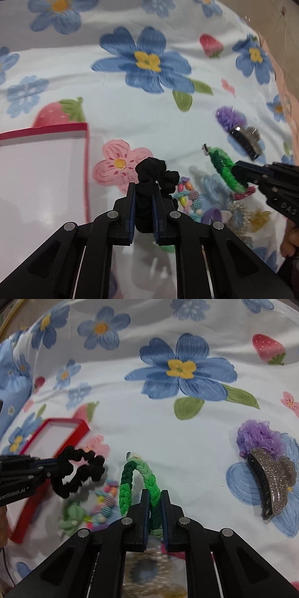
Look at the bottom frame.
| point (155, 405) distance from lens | 10.2 in |
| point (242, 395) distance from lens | 9.5 in |
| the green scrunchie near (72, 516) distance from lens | 6.0 in |
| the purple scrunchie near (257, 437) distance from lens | 6.1 in |
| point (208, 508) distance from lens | 5.4 in |
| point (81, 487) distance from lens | 7.5 in |
